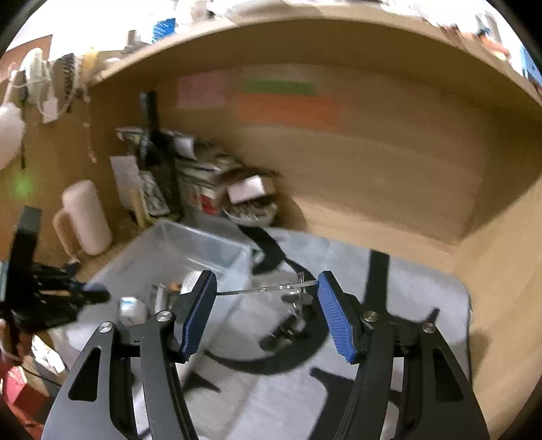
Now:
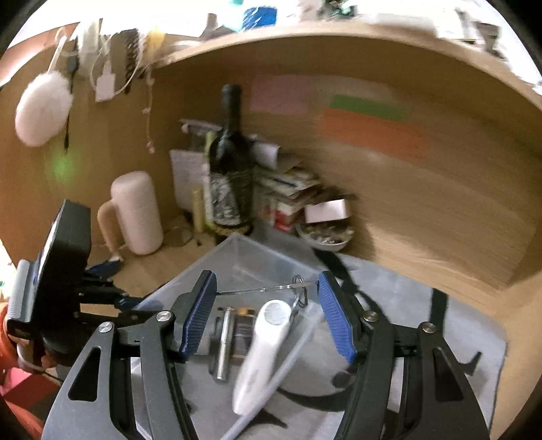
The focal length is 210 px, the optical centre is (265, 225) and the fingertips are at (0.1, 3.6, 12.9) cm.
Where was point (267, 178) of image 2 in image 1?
[188, 168]
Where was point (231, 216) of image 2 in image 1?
[161, 206]
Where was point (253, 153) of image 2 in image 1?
[174, 147]
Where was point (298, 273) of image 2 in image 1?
[227, 250]
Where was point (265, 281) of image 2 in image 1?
[194, 259]
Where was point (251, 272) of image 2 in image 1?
[182, 253]
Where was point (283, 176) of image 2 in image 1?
[203, 164]
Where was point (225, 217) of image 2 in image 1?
[156, 208]
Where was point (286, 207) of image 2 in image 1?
[209, 192]
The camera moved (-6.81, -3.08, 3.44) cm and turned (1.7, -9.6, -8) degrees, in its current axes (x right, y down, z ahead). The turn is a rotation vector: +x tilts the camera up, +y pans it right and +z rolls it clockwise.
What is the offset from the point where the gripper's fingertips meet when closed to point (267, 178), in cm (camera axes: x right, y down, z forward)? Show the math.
In image 1: (188, 168)
Lens distortion: too large to triangulate
Depth ≈ 36.2 cm
Right of the camera ≈ 0.2 cm
Down from the camera ≈ -8.2 cm
Offset = (right, down, depth) - fingertips = (0.2, -8.2, 36.2) - (0.1, 3.6, 12.9) = (0.1, -11.8, 23.3) cm
Is that point where the fingertips would close? no
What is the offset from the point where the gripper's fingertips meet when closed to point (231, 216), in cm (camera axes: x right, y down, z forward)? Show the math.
In image 1: (161, 206)
Lens distortion: too large to triangulate
Depth ≈ 33.6 cm
Right of the camera ≈ -5.5 cm
Down from the camera ≈ -1.3 cm
Offset = (right, down, depth) - fingertips = (-5.5, -1.3, 33.6) - (0.1, 3.6, 12.9) = (-5.6, -4.9, 20.7) cm
Is that point where the fingertips would close? no
